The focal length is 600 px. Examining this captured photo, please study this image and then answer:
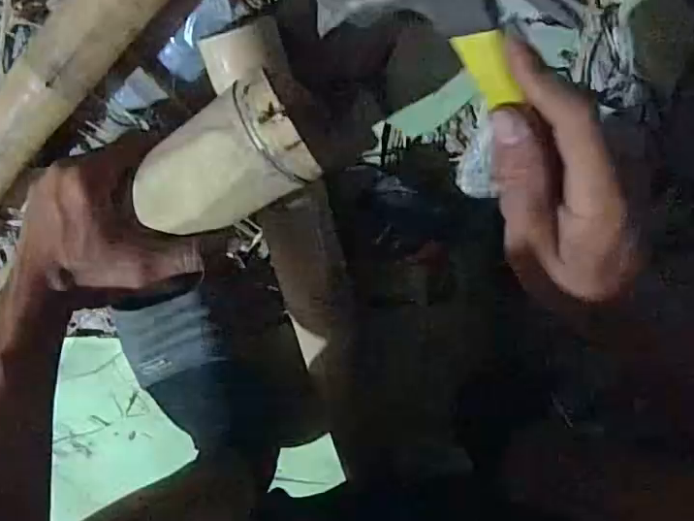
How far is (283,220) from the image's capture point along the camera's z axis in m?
0.445

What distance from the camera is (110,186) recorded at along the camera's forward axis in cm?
34.7

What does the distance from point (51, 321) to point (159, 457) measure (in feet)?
1.227

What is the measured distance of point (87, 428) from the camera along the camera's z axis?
2.001 ft

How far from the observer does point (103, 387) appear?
578 millimetres

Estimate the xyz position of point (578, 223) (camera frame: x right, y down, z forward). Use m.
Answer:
(0.103, -0.015, 0.249)

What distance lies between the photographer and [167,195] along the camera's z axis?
0.341m

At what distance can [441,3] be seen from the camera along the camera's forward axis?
8.70 inches

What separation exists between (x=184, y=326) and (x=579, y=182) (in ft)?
1.087

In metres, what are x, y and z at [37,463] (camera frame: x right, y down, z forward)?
(-0.190, 0.132, 0.323)

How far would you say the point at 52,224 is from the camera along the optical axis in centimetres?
33.5

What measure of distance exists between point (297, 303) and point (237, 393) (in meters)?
0.114

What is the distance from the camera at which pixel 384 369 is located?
53.6 centimetres

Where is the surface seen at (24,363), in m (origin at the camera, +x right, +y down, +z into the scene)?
(-0.190, 0.065, 0.316)

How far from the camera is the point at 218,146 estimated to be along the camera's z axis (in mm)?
319
